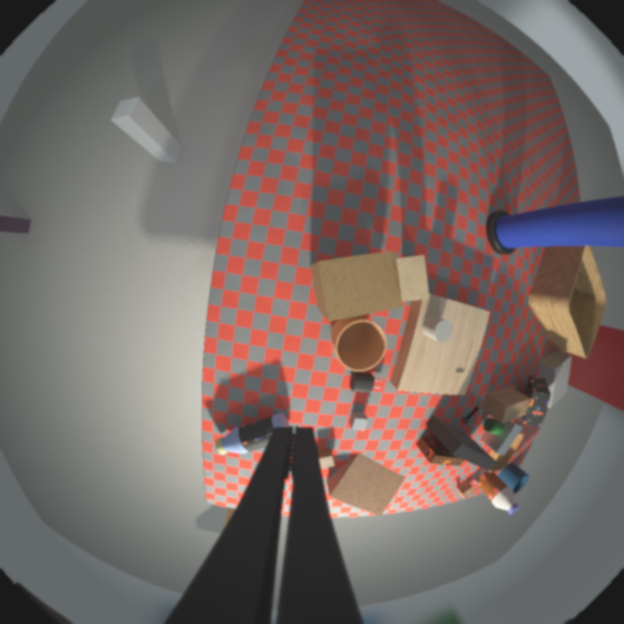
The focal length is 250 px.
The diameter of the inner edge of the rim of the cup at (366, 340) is 2.5 in.
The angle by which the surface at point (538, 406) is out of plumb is 43°.
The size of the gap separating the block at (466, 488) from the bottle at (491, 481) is 0.8 in.
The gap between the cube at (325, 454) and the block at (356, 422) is 2.5 in.
